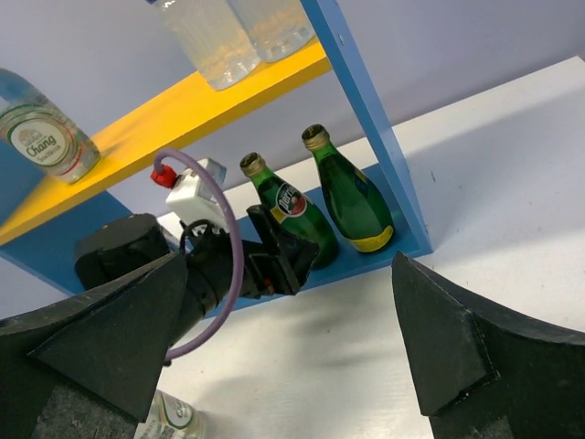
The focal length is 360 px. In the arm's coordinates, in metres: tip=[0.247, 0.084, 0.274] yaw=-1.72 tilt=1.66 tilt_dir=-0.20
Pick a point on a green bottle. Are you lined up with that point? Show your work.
Green bottle: at (291, 208)
Spot straight below the gripper: (450, 432)
Error right in the picture ~ -0.098 m
Error up in the picture ~ 0.227 m
Picture right, in the arm's axes = (cos(yaw), sin(yaw)) = (cos(-1.72), sin(-1.72)) = (-0.149, -0.989)
Picture up, in the arm's axes = (-sin(yaw), cos(yaw)) = (0.989, -0.149)
Move = error right * picture right + error up * picture up = -0.098 * (-0.149, -0.989) + 0.227 * (0.989, -0.149) = (0.239, 0.063) m
Target = tip + move = (0.247, 0.084) + (0.239, 0.063) = (0.486, 0.147) m
Length of the move = sqrt(0.239**2 + 0.063**2) = 0.247 m
Lined up (within 0.02 m)? 0.247 >= 0.02, so no
